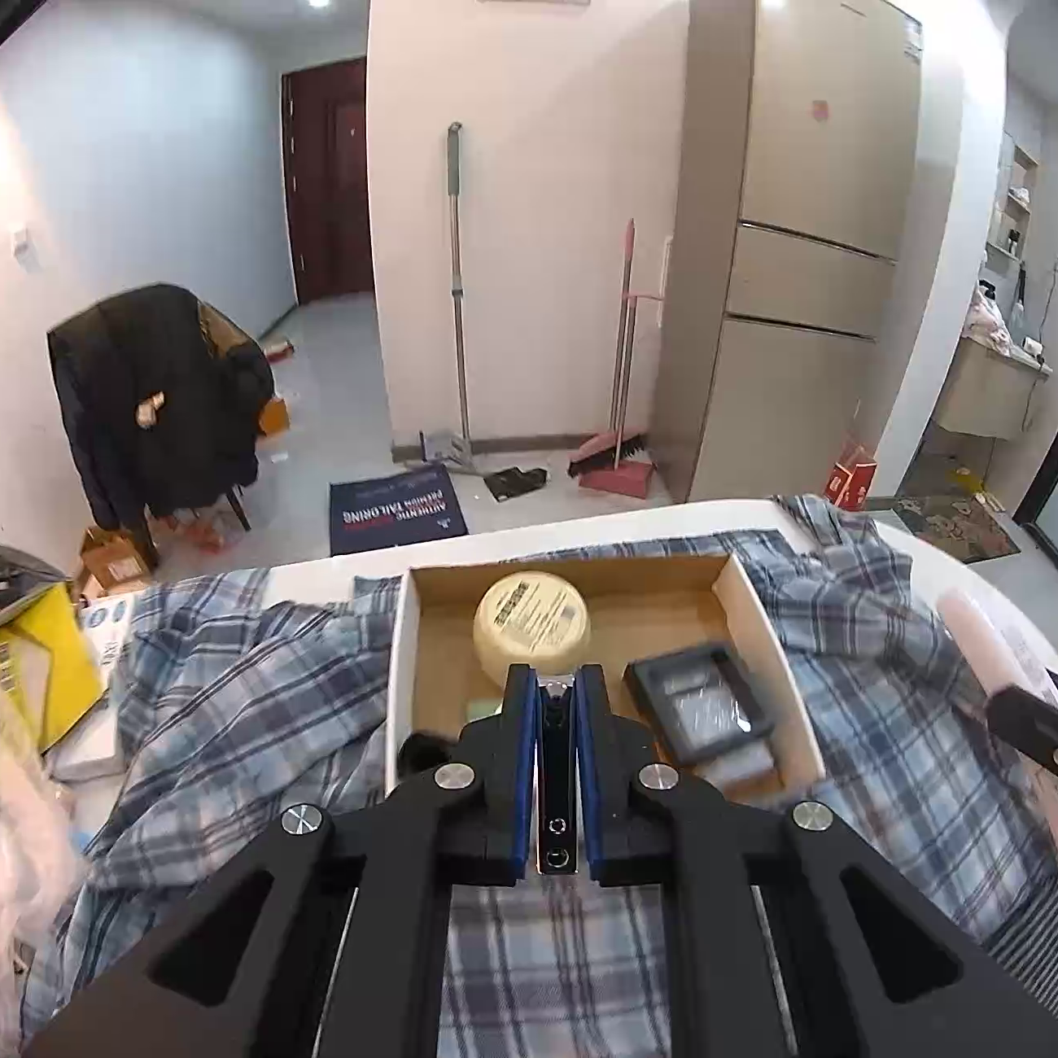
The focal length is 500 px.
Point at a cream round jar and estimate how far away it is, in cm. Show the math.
Location: (532, 623)
Edges: (472, 637), (587, 612)
Size in pixels = √((587 − 472)² + (637 − 612)²) = 118 px
True size ≈ 7.1 cm
Depth = focal length × true size / size in pixels = 500 × 7.1 / 118 = 30.1 cm
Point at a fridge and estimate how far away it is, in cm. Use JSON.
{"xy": [807, 269], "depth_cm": 99.3}
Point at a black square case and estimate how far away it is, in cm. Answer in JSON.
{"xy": [706, 709], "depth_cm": 27.8}
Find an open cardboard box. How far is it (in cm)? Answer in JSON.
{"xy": [767, 636], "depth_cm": 30.8}
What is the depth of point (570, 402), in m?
1.707
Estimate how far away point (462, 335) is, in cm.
146.5
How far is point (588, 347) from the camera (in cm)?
157.2
